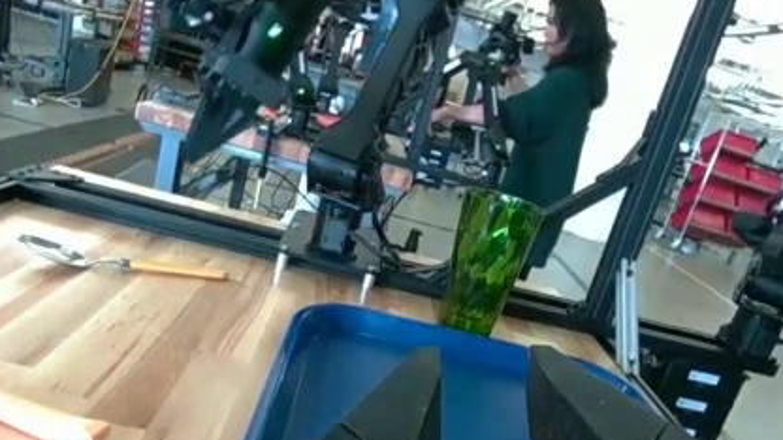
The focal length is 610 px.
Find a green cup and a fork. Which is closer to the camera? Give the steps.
Green cup: at (499, 219), depth ≈ 66.6 cm
Fork: at (47, 424), depth ≈ 35.7 cm
Compare the depths: 35.7 < 66.6
Answer: fork
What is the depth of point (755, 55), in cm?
464.0
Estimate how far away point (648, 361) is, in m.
0.853
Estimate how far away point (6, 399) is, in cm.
37.6
